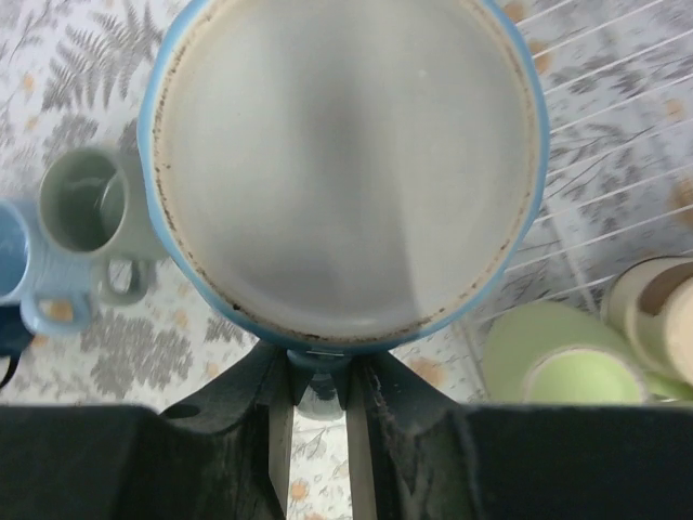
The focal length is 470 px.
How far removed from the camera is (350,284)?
0.319 feet

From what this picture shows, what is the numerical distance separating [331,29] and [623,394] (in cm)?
21.4

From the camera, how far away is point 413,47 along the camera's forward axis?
0.301 feet

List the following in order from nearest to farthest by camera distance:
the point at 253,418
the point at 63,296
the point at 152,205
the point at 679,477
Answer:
the point at 679,477 < the point at 253,418 < the point at 152,205 < the point at 63,296

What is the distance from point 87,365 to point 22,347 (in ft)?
0.249

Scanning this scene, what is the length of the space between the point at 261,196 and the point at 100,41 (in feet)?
1.558

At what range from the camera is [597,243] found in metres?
0.360

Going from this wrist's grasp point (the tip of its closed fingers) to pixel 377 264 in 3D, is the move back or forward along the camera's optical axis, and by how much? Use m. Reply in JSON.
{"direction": "back", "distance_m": 0.052}

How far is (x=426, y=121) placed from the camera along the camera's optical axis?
3.70 inches

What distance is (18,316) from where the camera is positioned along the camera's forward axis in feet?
1.481

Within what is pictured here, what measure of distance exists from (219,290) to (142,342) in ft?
1.319

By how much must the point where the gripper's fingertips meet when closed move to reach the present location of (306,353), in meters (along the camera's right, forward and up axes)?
(0.000, -0.045, -0.001)

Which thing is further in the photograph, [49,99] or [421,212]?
[49,99]

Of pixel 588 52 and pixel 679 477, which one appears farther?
pixel 588 52

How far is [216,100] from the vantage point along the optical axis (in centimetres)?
9.1

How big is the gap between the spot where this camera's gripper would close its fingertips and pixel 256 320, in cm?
5.5

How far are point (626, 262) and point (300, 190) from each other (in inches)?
13.38

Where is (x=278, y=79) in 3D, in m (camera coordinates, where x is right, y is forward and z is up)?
(-0.013, 0.092, 0.035)

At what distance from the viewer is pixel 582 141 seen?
36.2cm

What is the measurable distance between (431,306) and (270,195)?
40 mm

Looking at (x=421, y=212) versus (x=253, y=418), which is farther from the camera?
(x=421, y=212)

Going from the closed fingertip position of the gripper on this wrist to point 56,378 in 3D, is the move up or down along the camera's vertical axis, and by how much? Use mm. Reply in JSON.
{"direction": "down", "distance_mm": 104}

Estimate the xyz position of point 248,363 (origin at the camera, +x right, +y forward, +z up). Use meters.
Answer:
(-0.021, 0.099, -0.022)

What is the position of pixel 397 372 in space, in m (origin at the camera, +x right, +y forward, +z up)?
(0.010, 0.095, -0.023)

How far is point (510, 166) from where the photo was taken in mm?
95

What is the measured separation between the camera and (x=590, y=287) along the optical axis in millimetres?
361

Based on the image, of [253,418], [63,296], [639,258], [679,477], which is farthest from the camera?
[63,296]
